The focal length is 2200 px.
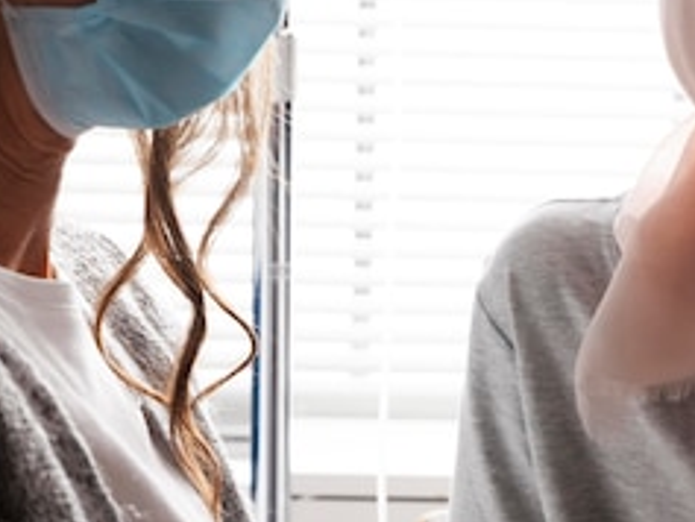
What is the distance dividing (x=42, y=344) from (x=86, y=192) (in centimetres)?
177

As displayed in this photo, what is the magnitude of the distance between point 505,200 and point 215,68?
173cm

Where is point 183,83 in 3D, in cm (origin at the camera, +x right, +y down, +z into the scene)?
(-9, -10, 125)

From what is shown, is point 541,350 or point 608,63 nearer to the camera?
point 541,350

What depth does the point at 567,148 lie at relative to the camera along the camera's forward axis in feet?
9.77

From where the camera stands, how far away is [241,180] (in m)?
1.40

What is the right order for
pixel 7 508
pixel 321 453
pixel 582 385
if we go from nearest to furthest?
pixel 7 508 < pixel 582 385 < pixel 321 453

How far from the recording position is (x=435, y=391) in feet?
9.80

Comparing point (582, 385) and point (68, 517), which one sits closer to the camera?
point (68, 517)

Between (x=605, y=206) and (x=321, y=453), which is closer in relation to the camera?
(x=605, y=206)

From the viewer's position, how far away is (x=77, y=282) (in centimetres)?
137

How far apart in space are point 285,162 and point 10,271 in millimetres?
612

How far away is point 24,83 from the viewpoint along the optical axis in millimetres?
1170

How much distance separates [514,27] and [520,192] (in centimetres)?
22

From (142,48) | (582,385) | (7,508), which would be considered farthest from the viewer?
(582,385)

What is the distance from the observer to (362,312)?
2.98m

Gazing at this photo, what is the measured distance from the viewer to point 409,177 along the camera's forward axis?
9.76 ft

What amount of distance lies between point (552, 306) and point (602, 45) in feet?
4.34

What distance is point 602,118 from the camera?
2.98 metres

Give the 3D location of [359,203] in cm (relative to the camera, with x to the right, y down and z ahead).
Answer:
(2, -8, 300)

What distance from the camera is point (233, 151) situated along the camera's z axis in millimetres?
2744

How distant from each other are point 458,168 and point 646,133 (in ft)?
0.86

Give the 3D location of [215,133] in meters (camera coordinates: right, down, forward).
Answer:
(-0.09, -0.08, 1.47)
